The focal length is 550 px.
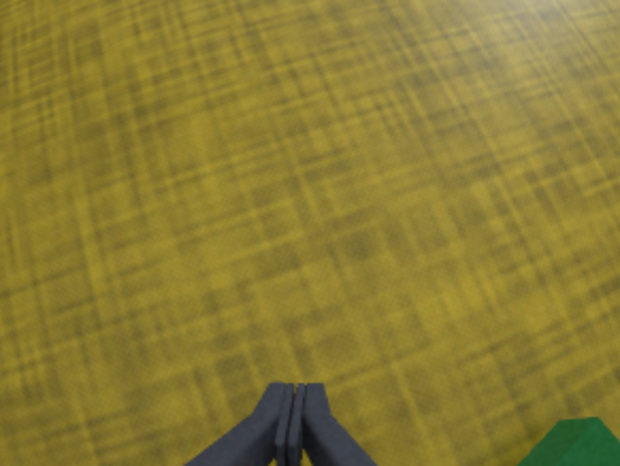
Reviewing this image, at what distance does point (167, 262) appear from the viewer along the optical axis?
163mm

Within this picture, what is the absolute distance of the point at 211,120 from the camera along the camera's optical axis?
0.18 metres

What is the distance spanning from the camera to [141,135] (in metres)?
0.18

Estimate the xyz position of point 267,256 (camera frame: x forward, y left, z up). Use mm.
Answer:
(164, 13, -7)

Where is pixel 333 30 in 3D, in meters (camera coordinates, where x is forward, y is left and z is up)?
(0.195, -0.008, 0.076)

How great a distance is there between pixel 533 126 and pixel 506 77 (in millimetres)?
22

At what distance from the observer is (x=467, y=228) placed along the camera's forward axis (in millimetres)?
168

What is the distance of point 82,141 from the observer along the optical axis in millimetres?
178

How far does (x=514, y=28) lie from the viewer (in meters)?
0.20

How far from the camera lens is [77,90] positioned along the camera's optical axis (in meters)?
0.19

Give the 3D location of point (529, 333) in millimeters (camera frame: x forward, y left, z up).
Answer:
(156, -67, -31)

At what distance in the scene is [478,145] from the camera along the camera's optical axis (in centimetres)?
17.9

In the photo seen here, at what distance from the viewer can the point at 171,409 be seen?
0.485 feet
